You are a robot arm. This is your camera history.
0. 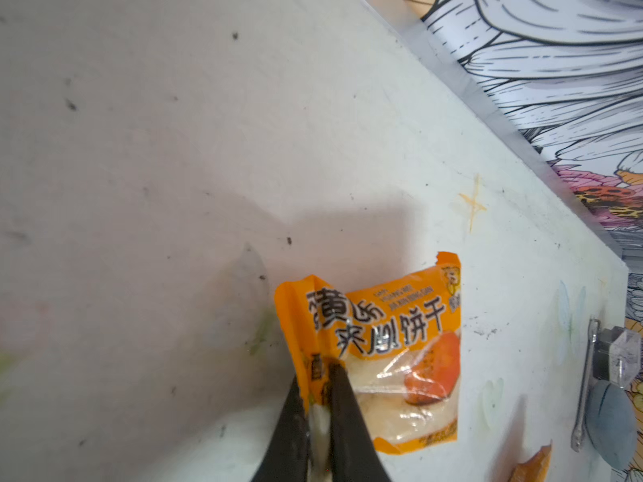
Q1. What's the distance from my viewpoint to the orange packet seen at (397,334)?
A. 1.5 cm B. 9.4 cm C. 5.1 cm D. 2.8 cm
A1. B

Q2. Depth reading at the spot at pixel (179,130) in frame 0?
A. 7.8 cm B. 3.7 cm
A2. A

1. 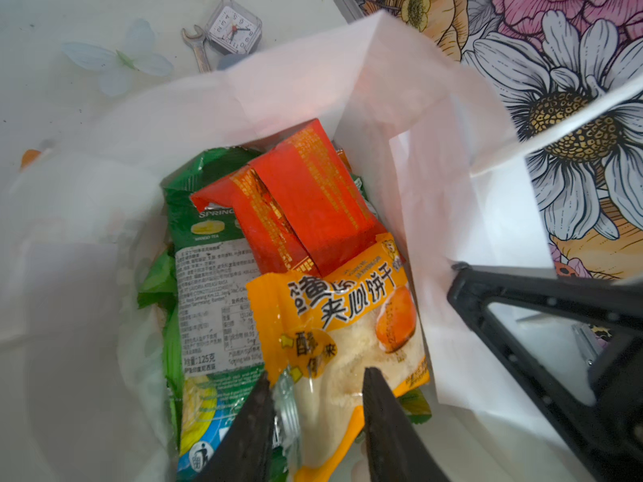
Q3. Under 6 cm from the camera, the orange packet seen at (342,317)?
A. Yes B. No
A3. B

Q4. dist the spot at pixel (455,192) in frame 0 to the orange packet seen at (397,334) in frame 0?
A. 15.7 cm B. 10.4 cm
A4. B

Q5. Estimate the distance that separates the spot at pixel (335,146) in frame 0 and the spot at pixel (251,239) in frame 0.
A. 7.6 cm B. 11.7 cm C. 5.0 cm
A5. C

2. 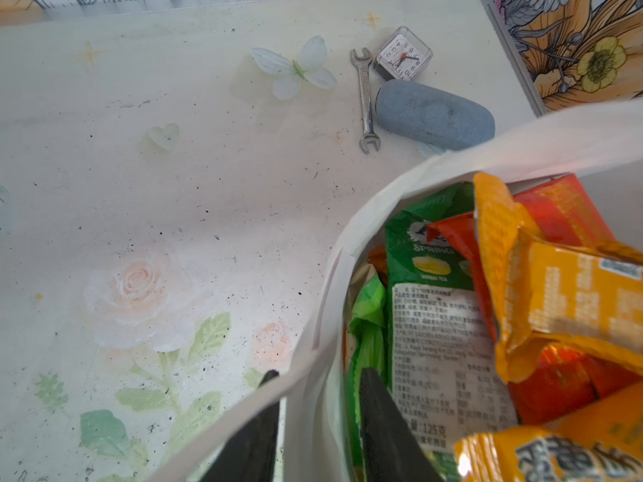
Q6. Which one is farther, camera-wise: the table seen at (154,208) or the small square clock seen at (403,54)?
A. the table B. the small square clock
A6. B

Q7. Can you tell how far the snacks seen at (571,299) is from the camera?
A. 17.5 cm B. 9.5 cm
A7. B

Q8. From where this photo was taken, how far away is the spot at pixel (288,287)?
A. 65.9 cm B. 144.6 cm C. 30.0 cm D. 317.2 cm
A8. C

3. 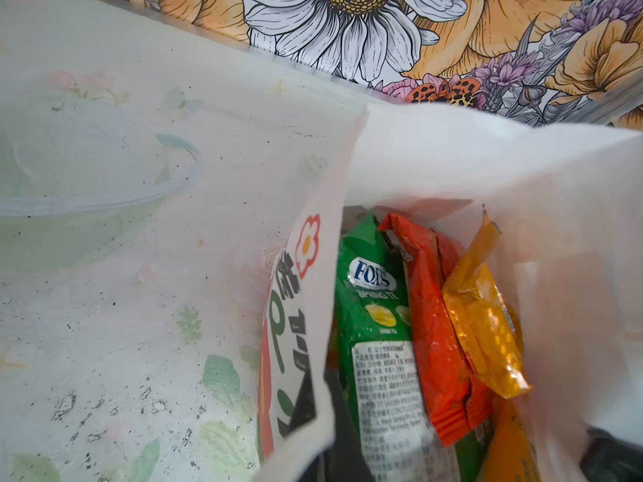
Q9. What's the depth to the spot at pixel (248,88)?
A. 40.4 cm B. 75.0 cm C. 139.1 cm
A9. A

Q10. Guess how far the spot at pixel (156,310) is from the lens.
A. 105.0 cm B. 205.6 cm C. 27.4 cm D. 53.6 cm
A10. C

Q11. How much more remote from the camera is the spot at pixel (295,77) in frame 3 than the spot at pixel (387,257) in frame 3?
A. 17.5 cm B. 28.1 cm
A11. B

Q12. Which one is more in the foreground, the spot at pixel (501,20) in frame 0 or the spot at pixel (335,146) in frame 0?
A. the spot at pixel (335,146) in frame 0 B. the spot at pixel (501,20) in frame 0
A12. A

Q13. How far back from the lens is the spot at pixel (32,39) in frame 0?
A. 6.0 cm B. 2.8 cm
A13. A

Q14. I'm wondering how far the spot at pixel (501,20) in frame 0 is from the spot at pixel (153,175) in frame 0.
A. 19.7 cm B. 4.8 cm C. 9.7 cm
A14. A

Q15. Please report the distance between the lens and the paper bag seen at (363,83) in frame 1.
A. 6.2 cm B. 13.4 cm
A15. B

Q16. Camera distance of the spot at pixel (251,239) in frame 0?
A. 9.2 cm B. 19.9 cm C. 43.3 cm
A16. A

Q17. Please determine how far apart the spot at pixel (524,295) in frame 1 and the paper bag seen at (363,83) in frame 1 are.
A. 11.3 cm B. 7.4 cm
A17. A

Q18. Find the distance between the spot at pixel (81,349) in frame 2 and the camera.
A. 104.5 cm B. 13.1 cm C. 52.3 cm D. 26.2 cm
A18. D

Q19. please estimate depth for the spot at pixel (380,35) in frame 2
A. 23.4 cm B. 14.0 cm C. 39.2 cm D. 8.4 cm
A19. C

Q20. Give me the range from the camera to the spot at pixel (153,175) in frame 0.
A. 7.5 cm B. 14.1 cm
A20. A

